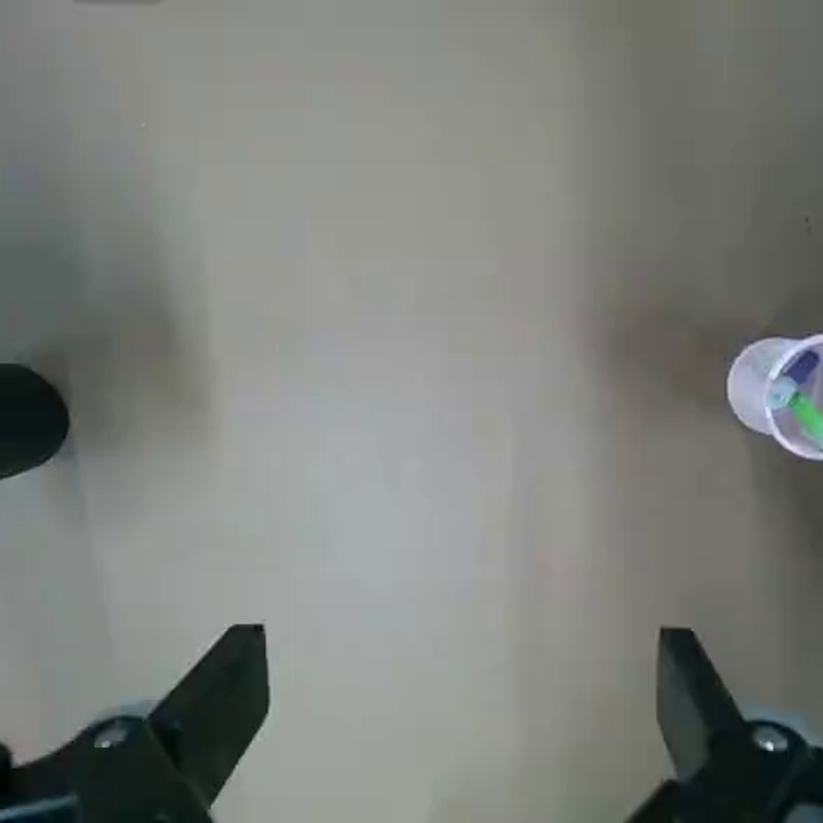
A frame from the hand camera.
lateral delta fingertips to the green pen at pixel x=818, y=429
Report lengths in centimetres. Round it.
23 to the right
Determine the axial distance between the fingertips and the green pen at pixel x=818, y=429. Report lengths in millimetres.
329
